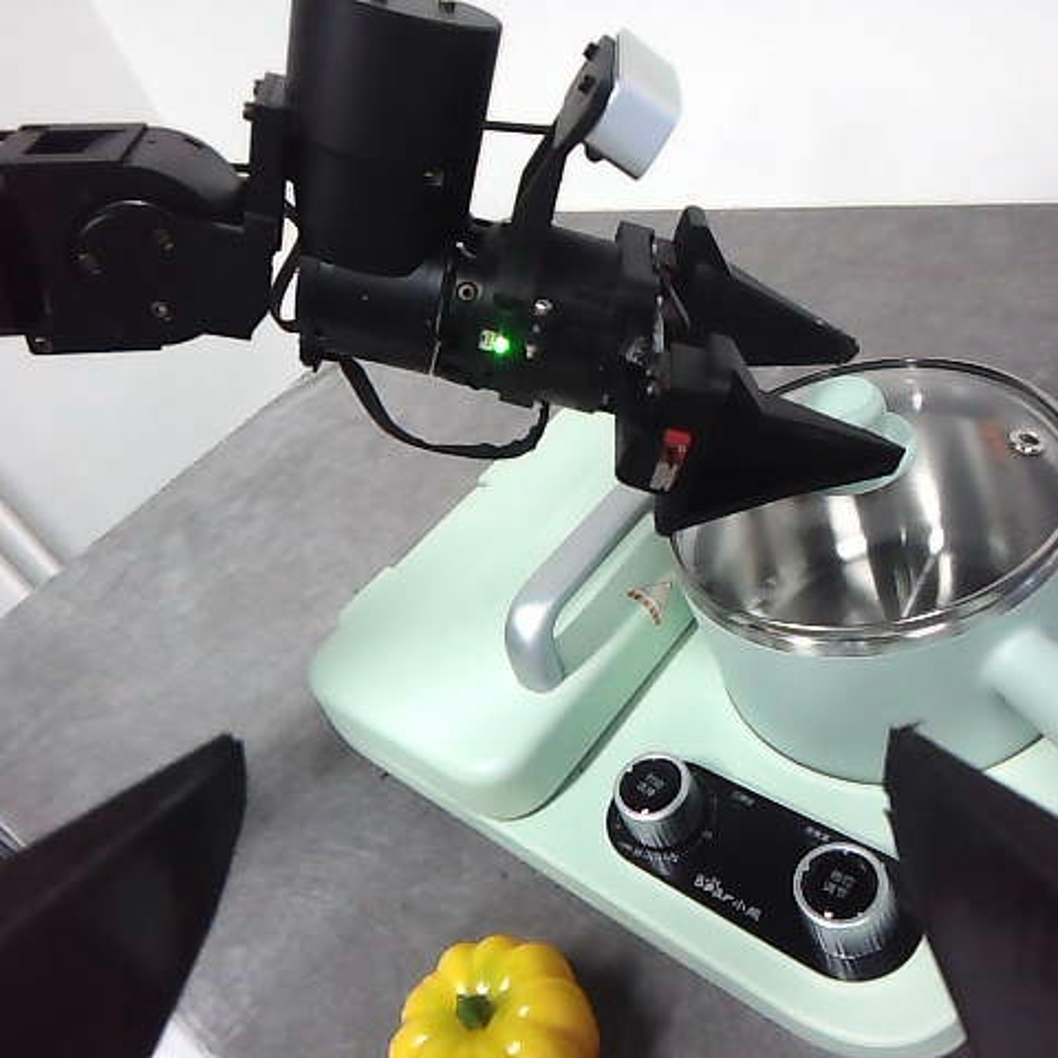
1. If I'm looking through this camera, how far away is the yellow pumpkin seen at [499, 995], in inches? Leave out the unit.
15.3
